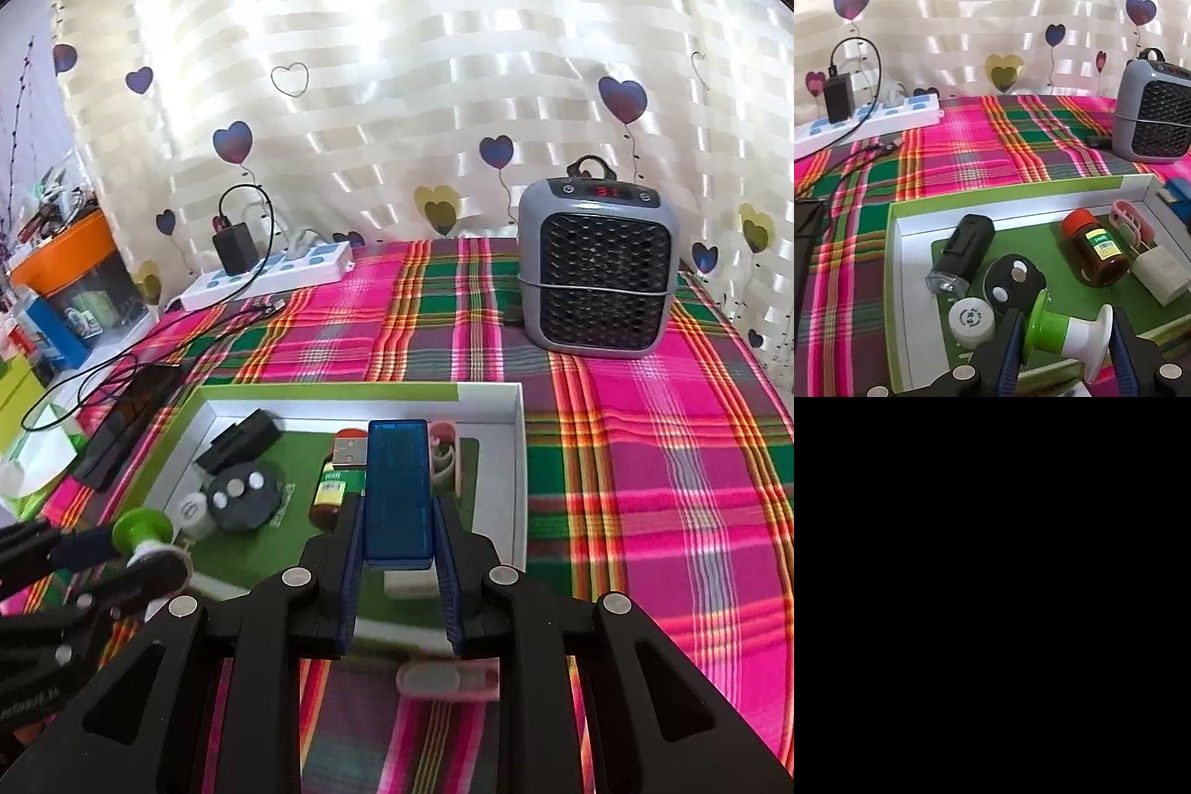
- distance from the black flashlight at 961,253 to the black disc at 1011,282 (centimetres)?
- About 3.9 cm.
- what is distance of the point at 1045,101 to the camera
(in centimetres)
- About 50.0 cm.
- Give me the range from the camera to the black flashlight at 961,253. (in centimetres)
- About 19.0 cm.
- What's the z-distance of the black disc at 1011,282 from the camera (centimetres)?
- About 17.6 cm.
- Quick sanity check: the white tray at 895,259 more than 30 cm out from the camera? Write 1 for yes and 0 for no.
- 0
- The small white jar at 972,317 is how far from the camera (centimetres)?
- About 15.7 cm.
- What's the length of the vector from the brown bottle at 1099,251 to the point at 1084,386 (centimetres)?
- About 8.9 cm.
